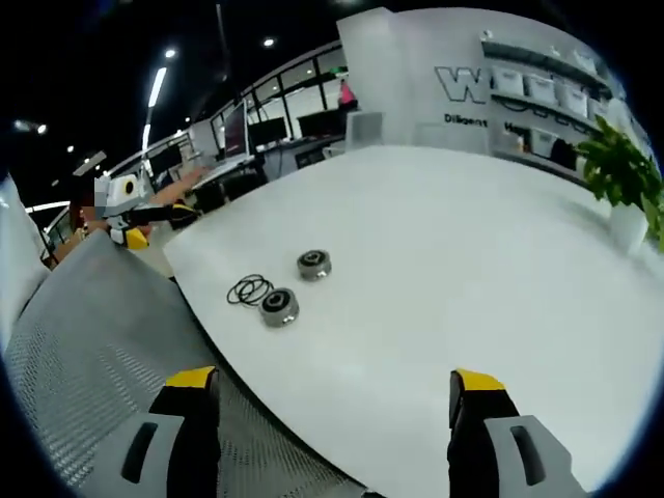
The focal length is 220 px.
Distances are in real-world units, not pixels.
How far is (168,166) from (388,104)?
10.902ft

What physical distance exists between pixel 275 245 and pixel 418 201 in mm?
282

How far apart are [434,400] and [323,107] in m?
3.931

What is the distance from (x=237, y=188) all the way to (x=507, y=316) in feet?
9.762

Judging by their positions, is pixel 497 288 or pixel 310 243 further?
pixel 310 243

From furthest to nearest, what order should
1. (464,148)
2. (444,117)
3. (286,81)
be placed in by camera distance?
(286,81) → (444,117) → (464,148)

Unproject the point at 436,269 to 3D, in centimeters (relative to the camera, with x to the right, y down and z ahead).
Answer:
(12.0, 0.6, 24.0)

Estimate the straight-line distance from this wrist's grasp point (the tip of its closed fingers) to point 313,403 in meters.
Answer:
0.053

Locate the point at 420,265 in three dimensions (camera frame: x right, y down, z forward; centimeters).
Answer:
(10.4, 0.1, 25.1)

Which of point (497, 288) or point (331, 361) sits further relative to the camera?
point (497, 288)

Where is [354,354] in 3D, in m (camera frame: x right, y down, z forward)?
(0.017, 0.077, 0.176)

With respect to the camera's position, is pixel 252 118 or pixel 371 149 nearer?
pixel 371 149

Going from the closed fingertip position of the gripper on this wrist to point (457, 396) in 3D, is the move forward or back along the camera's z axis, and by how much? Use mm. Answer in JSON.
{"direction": "back", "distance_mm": 52}

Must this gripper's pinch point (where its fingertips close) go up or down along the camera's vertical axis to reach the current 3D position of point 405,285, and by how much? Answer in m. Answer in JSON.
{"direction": "up", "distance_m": 0.038}

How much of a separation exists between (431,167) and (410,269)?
524 millimetres

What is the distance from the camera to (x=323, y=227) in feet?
1.211

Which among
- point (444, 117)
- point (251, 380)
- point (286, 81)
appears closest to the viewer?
point (251, 380)

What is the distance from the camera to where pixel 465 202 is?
1.221 ft

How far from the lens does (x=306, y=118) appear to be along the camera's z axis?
116.77 inches

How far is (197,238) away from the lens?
18.19 inches

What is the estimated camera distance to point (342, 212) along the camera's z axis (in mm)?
410

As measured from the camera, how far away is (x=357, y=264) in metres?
0.274

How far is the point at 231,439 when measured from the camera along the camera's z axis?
111 millimetres

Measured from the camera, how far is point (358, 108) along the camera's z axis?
6.852ft

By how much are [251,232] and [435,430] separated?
422mm

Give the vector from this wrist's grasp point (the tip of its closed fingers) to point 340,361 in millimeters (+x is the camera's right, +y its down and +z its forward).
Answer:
(1, 20, 47)

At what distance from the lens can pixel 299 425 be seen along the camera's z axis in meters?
0.130
